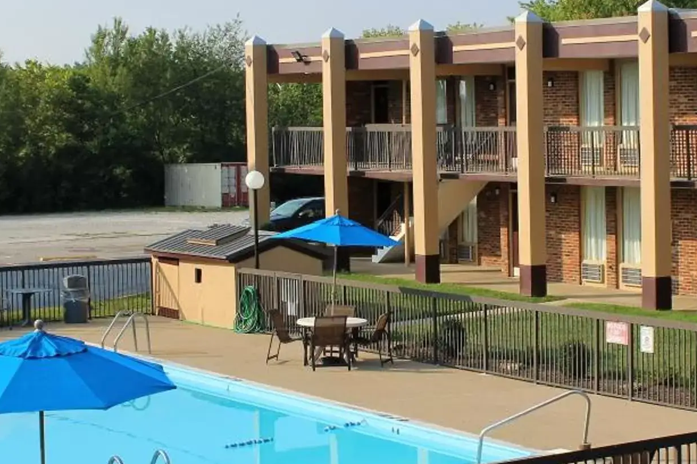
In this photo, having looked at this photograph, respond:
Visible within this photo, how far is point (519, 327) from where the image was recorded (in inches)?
846

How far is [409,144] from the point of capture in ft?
123

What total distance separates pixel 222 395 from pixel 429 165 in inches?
552

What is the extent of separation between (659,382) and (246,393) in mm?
5868

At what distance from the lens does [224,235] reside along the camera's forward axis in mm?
28446

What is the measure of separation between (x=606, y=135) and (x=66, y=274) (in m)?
12.0

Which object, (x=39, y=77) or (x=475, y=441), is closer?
(x=475, y=441)

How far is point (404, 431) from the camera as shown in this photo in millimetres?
18613

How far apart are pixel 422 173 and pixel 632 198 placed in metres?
4.79

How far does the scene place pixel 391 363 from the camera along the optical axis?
75.7 feet

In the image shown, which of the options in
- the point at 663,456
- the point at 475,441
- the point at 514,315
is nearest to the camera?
the point at 663,456

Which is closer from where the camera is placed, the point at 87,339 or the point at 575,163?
the point at 87,339

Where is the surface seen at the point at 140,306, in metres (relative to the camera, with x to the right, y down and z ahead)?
(-4.10, 1.45, 29.82)

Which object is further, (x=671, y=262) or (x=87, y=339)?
(x=671, y=262)

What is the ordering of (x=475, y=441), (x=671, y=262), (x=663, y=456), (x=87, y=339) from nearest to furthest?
(x=663, y=456) → (x=475, y=441) → (x=87, y=339) → (x=671, y=262)

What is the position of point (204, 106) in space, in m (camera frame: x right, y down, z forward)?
(-6.87, -5.97, 71.76)

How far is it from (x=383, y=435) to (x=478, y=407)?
4.40ft

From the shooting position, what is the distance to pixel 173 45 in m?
73.3

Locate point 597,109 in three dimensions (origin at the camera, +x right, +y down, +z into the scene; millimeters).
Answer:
(5654, -2785, 34312)

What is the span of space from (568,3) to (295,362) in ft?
168

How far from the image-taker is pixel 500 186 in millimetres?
37823

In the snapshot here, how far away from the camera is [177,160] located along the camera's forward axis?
6944 cm

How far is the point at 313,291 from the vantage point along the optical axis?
24.9m
